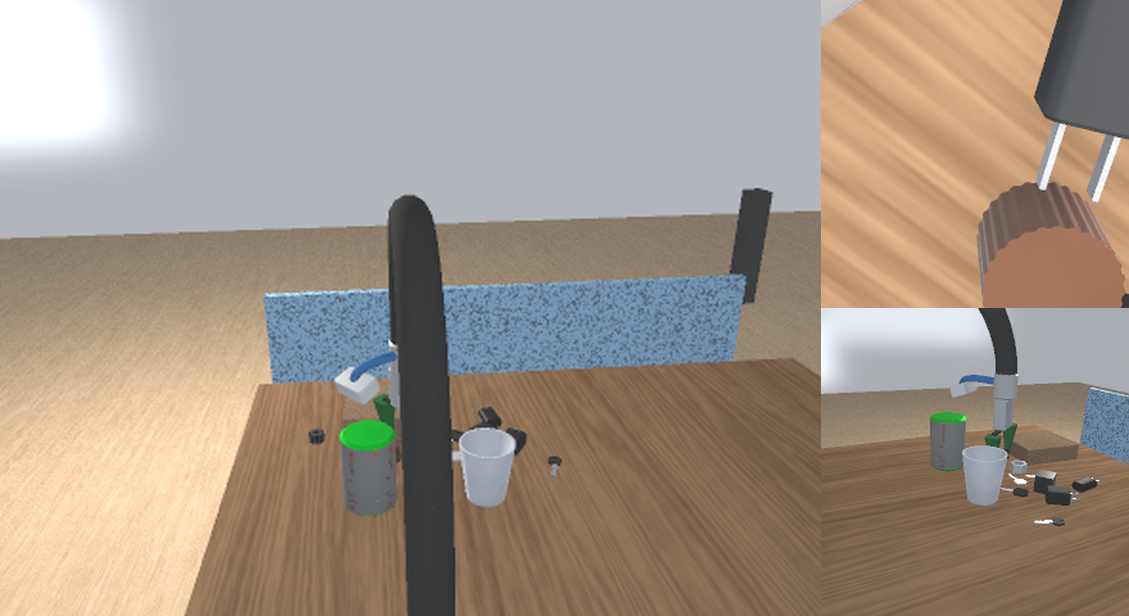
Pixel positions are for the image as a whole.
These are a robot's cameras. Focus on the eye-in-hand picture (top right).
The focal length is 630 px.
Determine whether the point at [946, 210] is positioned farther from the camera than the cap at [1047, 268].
yes
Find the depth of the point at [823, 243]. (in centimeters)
16.2 centimeters
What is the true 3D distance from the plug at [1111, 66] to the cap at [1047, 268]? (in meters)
0.045 meters
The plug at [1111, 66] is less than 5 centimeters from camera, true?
no
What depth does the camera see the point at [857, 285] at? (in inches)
6.6 inches
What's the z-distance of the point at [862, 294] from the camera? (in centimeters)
16.7 centimeters
